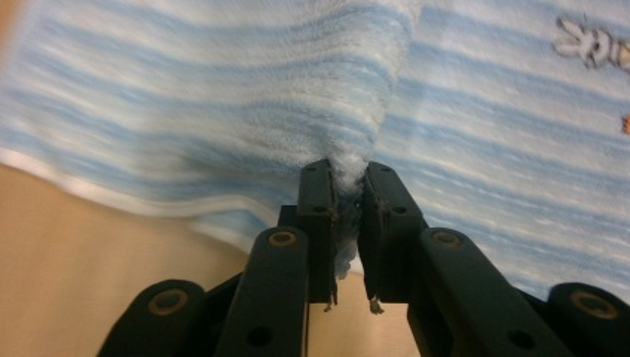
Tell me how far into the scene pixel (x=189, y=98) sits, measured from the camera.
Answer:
0.140 m
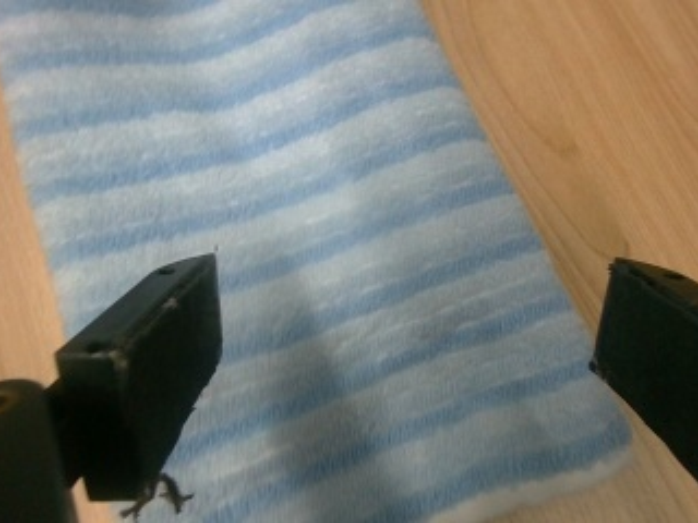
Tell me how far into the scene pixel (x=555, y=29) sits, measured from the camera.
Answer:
0.179 m
